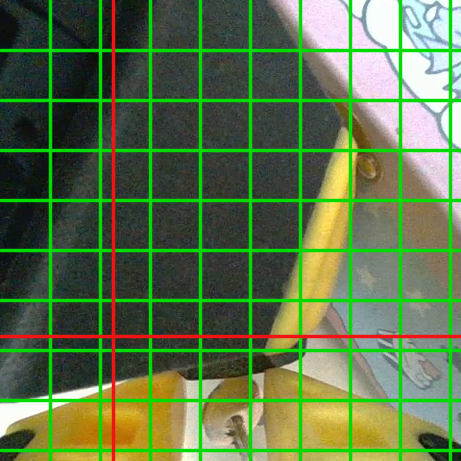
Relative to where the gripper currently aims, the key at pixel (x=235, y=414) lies 2 mm right and 4 mm down.
